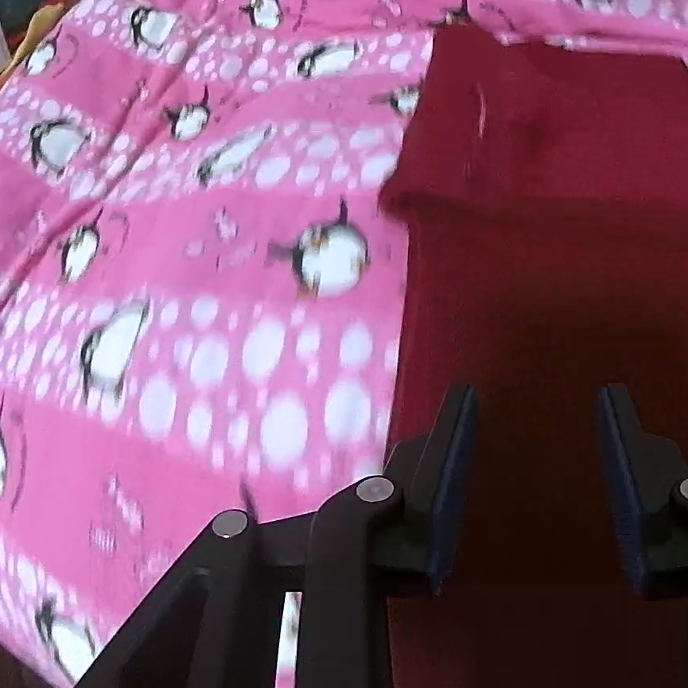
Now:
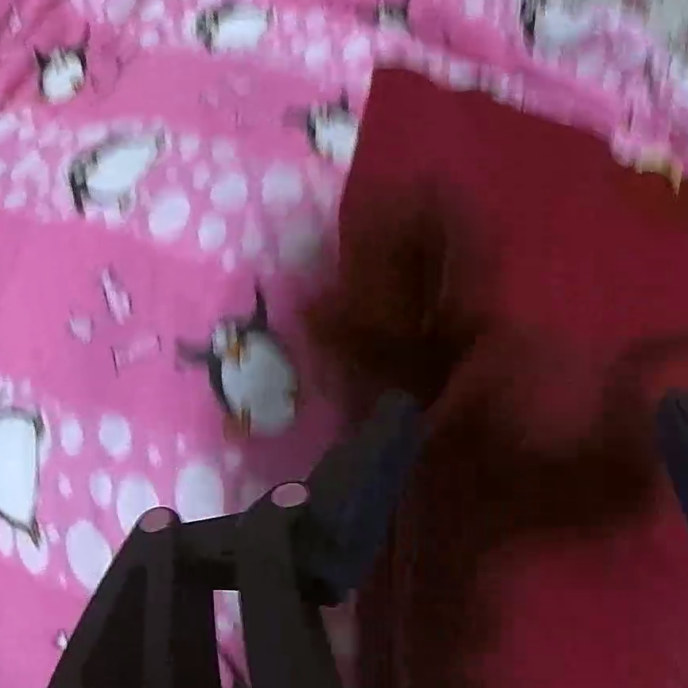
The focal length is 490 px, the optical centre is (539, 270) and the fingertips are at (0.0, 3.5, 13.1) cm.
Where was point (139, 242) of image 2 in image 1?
[247, 191]
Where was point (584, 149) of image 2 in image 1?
[656, 68]
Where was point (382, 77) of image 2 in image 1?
[438, 45]
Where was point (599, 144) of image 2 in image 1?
[672, 63]
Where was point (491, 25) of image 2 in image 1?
out of view
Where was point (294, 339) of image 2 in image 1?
[368, 227]
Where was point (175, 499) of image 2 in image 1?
[242, 350]
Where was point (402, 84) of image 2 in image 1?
[456, 46]
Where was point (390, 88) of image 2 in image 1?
[445, 51]
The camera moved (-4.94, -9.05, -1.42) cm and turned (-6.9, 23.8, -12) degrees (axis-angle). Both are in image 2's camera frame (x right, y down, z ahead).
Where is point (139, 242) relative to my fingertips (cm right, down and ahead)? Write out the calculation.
Same point in image 1: (247, 191)
Lens distortion: too large to triangulate
Depth ≈ 14.9 cm
Right of the camera ≈ -16.2 cm
Down from the camera ≈ -1.1 cm
From the fingertips = (right, down, depth) - fingertips = (-16.2, -1.1, 14.9) - (0.0, 3.5, 13.1) = (-16.2, -4.6, 1.8) cm
Between the fingers? no
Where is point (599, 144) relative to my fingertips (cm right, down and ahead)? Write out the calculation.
Same point in image 1: (672, 63)
Lens distortion: too large to triangulate
Depth ≈ 33.7 cm
Right of the camera ≈ 4.3 cm
Down from the camera ≈ -8.9 cm
From the fingertips = (right, down, depth) - fingertips = (4.3, -8.9, 33.7) - (0.0, 3.5, 13.1) = (4.3, -12.4, 20.6) cm
Between the fingers? no
